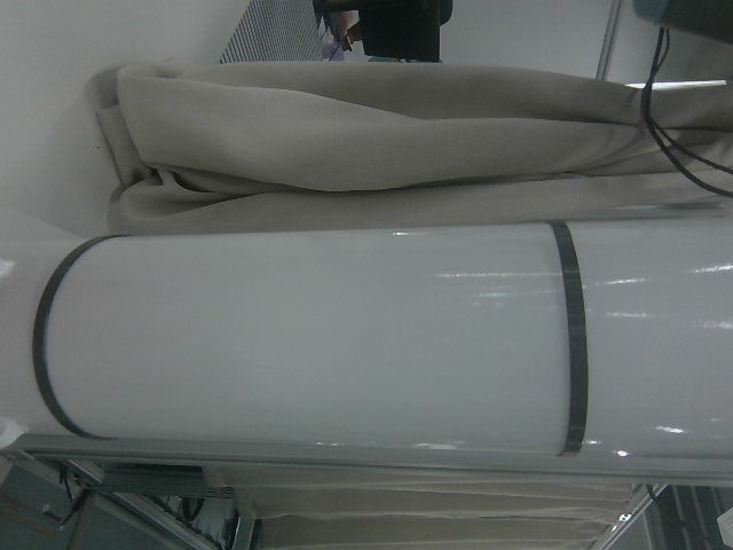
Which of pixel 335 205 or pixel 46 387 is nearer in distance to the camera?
pixel 46 387

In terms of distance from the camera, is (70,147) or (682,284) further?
(70,147)

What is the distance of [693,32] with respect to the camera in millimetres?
550

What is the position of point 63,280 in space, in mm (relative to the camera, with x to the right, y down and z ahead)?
(-161, 4, 279)

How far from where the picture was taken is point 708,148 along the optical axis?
1.985 feet

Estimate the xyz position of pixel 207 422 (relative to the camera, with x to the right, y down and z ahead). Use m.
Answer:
(-0.084, 0.078, 0.274)

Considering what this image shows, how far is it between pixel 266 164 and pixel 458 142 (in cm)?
22.0

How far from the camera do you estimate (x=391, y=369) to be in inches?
9.76

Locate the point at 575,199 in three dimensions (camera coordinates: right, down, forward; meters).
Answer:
(0.235, -0.083, 0.603)

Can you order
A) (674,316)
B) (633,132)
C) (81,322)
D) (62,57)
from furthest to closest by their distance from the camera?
(633,132), (62,57), (81,322), (674,316)

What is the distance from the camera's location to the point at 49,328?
269mm

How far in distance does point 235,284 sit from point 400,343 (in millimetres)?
89

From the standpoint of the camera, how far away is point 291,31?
1406 millimetres

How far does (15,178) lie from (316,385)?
41.7cm

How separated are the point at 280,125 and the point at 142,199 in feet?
0.632

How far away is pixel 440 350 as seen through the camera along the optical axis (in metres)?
0.244

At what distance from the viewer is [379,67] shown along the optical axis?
657 mm

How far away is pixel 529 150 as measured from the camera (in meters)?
0.618

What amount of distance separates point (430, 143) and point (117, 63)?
40.1 cm

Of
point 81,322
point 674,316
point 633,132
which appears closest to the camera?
point 674,316

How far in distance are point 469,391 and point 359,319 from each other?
0.200 ft

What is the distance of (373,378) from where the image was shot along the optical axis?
0.820 feet

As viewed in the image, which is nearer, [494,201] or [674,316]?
[674,316]
